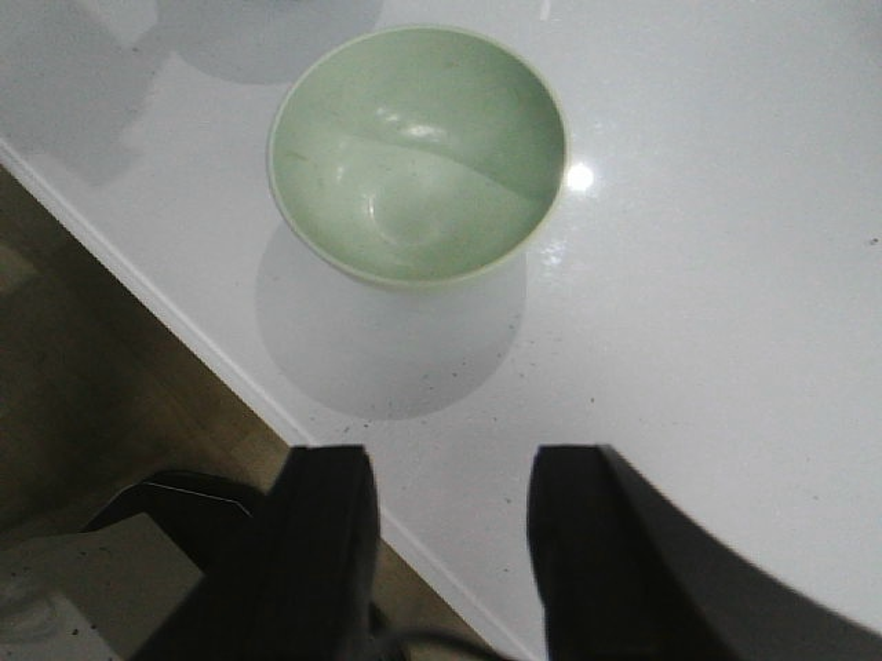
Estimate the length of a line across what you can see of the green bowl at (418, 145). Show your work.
Actual span ~ 12.8 cm
Edge pixels: (269, 156), (565, 156)
Span in pixels = 565 - 269 = 296 px
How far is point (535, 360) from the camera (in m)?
0.331
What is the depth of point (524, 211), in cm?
31.5
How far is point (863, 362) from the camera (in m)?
0.330
